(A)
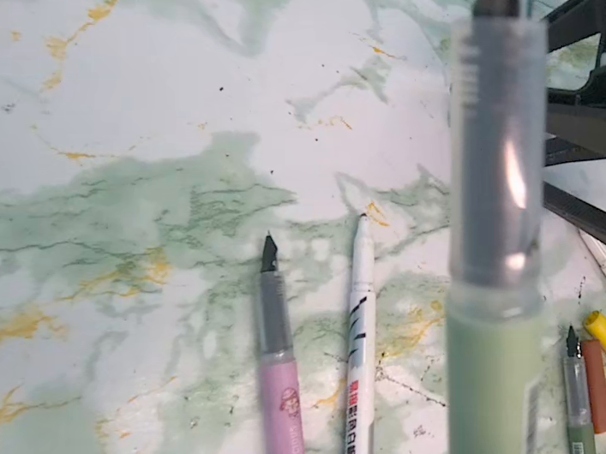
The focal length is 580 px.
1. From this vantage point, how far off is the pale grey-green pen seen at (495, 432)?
approx. 6.3 cm
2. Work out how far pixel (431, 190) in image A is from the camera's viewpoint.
approx. 25.8 cm
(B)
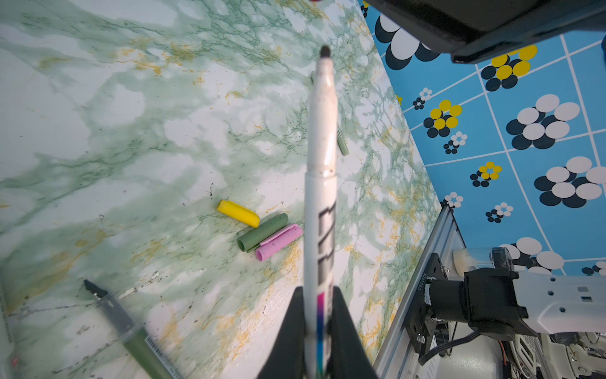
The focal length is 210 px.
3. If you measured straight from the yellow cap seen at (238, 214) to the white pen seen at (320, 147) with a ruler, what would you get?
approx. 16.7 cm
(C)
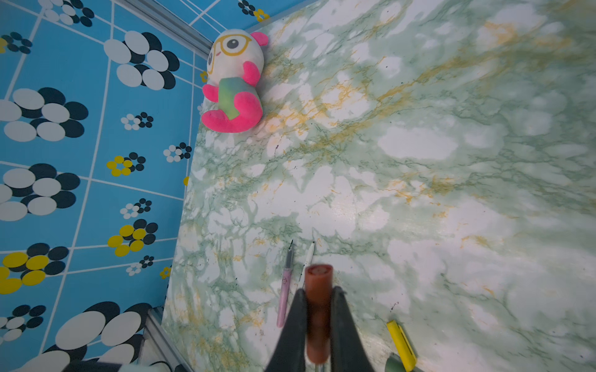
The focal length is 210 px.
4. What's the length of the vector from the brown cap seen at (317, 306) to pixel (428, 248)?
approx. 18.4 cm
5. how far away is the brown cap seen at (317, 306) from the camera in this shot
approx. 8.3 cm
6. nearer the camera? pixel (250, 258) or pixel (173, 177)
pixel (250, 258)
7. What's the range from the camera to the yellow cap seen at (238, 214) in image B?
approx. 20.2 cm
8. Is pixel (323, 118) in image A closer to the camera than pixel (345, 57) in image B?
yes
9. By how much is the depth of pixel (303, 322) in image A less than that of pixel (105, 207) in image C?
26.0 cm
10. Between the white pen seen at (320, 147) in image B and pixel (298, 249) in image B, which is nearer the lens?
the white pen seen at (320, 147) in image B
